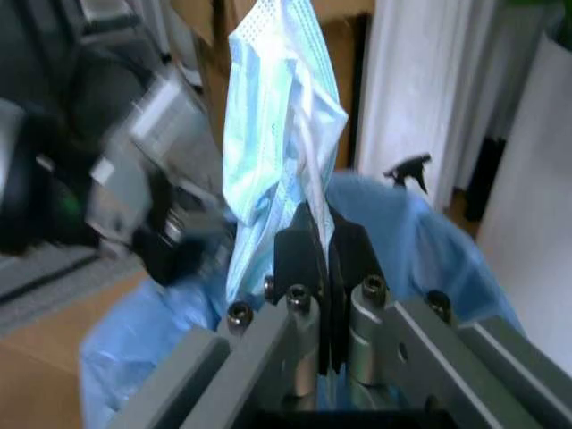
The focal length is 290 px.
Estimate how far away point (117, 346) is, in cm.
17.6
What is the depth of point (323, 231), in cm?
11.7
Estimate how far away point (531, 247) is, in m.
0.454
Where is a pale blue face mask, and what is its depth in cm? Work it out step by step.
Location: (287, 118)
Edge pixels: (223, 149), (335, 154)
Span in pixels = √((335 - 223)² + (154 - 149)²) = 112 px
Physical span ≈ 5.0 cm
Depth = focal length · physical span / span in pixels = 290 · 5.0 / 112 = 12.9 cm
